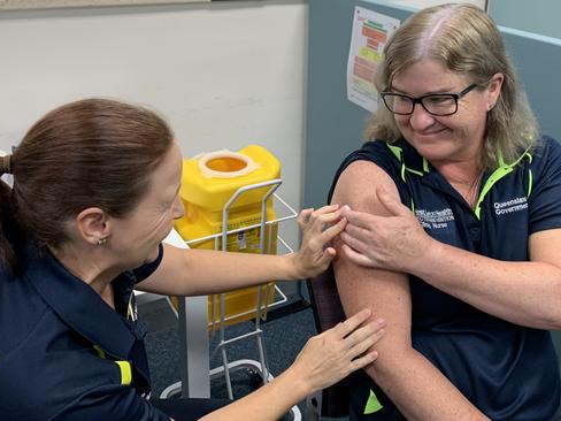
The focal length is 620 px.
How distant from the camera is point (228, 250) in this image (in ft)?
6.73

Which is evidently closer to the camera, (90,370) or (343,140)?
(90,370)

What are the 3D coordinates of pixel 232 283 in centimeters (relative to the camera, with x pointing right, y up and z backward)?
(-11, -17, -148)

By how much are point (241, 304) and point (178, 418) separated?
30.7 inches

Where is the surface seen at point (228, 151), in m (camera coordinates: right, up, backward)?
(-0.18, 0.21, -2.18)

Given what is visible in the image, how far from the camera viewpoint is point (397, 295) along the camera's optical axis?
1.25 metres

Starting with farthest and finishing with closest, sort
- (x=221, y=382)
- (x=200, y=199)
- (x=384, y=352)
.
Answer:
(x=221, y=382) > (x=200, y=199) > (x=384, y=352)

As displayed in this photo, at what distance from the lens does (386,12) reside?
6.19 feet

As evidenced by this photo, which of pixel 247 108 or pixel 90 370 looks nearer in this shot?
pixel 90 370

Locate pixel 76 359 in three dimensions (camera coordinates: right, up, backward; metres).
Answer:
(-0.32, -0.23, -0.98)

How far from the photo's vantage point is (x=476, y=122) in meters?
1.34

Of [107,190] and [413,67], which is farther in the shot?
[413,67]

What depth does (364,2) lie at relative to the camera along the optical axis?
1.98m

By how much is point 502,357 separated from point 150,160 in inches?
33.5

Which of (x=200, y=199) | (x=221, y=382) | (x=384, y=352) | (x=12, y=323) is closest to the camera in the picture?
(x=12, y=323)

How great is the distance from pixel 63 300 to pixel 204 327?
1.97 ft

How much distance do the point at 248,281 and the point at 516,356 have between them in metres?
0.62

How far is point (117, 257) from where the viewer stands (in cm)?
109

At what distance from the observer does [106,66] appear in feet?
6.74

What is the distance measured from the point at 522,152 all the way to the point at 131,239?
34.9 inches

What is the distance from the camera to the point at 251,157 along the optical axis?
2143 mm

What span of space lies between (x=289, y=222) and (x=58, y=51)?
1.16m

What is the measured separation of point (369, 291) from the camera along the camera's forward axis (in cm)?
125
